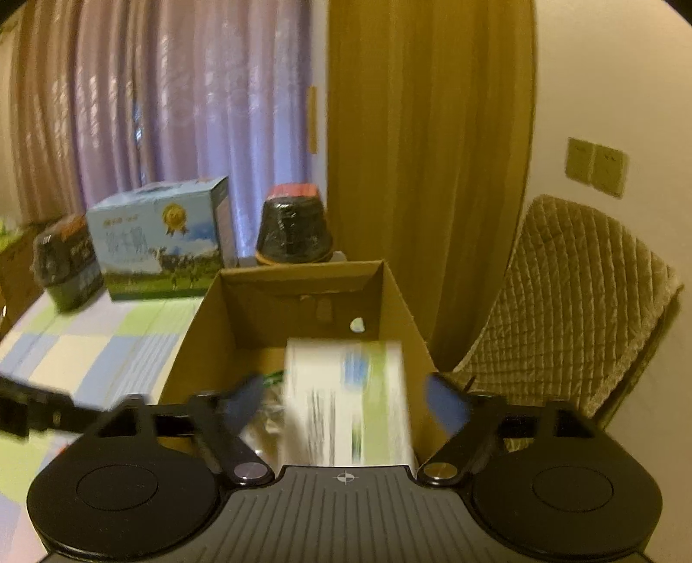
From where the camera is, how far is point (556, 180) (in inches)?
23.49

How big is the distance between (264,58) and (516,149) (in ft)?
3.67

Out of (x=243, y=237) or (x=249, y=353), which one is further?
(x=243, y=237)

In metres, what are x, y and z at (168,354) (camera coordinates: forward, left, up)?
(0.445, 0.273, -0.086)

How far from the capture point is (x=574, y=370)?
494mm

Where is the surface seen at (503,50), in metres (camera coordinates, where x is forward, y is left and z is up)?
(0.524, -0.374, 0.584)

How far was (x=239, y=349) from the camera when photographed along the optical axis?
45.0 cm

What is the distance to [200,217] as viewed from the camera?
49.7cm

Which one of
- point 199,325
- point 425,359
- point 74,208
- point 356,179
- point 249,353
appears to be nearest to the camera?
point 425,359

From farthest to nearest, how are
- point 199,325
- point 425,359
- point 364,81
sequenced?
point 364,81 → point 199,325 → point 425,359

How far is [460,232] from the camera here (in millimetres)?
771

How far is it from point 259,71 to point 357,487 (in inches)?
60.51

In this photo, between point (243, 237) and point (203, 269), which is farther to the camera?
point (243, 237)

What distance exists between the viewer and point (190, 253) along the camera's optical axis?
52.9 centimetres

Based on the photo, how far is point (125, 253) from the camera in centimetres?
50.9

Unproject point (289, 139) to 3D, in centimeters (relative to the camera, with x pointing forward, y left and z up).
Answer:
(129.2, 24.2, 70.1)

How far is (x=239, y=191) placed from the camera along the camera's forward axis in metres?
1.40

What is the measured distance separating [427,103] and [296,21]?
0.97m

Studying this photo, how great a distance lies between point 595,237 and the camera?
45.8 centimetres

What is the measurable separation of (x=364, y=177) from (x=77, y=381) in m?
0.68

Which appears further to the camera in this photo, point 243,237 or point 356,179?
point 243,237

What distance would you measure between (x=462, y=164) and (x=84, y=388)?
2.850 feet

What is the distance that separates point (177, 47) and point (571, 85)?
1534 millimetres
